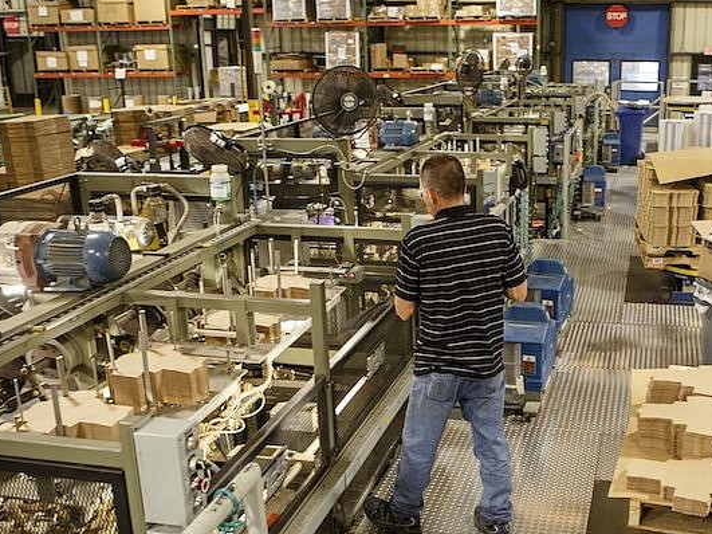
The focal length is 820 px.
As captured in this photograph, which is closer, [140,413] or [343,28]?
[140,413]

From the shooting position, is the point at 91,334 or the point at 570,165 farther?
the point at 570,165

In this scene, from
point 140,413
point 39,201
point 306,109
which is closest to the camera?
point 140,413

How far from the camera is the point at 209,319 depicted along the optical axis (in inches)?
186

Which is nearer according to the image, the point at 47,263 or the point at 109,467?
the point at 109,467

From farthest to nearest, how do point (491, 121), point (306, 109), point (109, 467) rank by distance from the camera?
point (306, 109) → point (491, 121) → point (109, 467)

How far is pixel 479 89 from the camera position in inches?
419

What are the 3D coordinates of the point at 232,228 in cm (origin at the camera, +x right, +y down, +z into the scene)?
(-69, -22, 473)

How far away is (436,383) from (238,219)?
5.86 ft

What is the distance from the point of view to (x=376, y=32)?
16.9 m

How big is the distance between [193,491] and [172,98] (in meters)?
14.5

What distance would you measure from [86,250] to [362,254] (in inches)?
91.4

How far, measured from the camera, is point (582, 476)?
449cm

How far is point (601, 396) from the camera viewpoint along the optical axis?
217 inches

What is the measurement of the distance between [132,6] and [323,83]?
42.1ft

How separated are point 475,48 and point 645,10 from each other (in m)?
3.49

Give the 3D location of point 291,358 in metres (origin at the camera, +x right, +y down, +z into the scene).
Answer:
(-0.28, 0.40, 3.66)

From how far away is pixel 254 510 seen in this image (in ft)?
7.45

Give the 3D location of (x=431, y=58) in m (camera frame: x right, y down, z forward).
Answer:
(1.54, -4.27, 16.82)

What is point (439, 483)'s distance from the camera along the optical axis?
4.50 meters

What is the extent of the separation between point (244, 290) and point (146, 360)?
178 cm

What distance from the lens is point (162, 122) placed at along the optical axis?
9.18 m

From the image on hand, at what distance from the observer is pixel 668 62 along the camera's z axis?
1599 cm
